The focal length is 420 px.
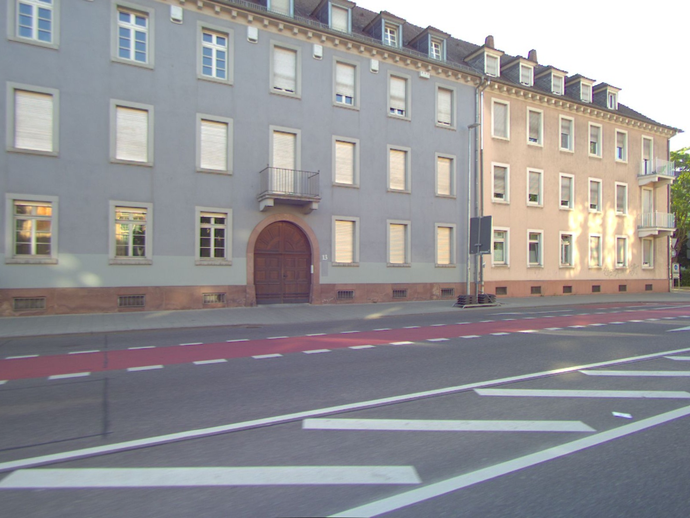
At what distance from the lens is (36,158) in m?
13.3

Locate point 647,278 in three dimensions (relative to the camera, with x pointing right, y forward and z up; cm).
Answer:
(2120, 3083, -131)

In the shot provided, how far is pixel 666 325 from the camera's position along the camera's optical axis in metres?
11.1

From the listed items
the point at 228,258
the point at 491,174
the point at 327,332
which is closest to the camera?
the point at 327,332

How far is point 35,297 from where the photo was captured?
43.7 feet

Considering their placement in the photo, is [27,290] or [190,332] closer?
[190,332]

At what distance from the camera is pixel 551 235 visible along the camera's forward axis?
85.4 feet

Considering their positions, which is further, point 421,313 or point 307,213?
point 307,213

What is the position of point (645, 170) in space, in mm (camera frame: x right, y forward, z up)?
(21275, 31210, 6042)

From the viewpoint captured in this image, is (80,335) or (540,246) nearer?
(80,335)

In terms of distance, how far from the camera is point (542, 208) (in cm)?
2565

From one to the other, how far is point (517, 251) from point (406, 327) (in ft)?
53.5

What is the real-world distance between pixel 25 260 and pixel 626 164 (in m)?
34.4

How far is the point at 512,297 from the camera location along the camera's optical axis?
21429 mm

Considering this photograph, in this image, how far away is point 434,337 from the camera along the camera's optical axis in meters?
9.12

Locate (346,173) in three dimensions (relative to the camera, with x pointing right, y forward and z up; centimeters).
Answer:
(6, 1925, 370)

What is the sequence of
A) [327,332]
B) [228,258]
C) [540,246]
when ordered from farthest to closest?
[540,246] > [228,258] > [327,332]

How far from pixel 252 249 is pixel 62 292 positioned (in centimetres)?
669

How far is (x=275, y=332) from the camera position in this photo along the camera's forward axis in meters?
10.0

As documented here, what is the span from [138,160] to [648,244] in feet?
109

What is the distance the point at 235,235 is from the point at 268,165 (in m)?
3.10

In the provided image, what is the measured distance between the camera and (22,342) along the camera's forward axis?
8.47m

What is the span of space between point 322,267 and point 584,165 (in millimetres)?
19524
